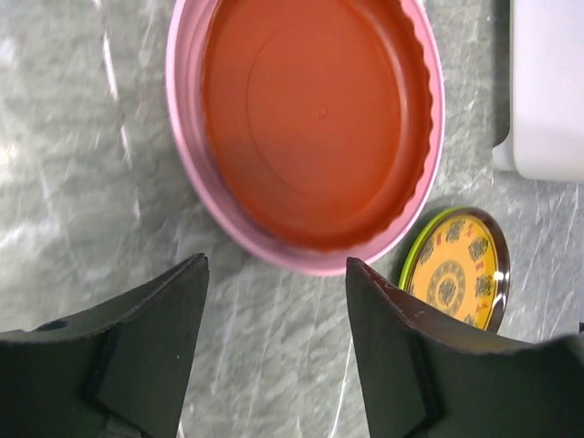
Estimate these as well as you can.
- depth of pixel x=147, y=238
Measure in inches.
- The depth is 7.1 in.
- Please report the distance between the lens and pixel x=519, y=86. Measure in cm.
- It's roughly 31.6 cm from the lens.
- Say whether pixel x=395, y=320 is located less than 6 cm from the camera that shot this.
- No
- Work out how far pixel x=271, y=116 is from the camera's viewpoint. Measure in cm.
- Roughly 20.6 cm.
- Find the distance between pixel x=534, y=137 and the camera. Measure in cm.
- Roughly 31.5 cm from the viewpoint.
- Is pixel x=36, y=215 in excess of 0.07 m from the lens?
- Yes
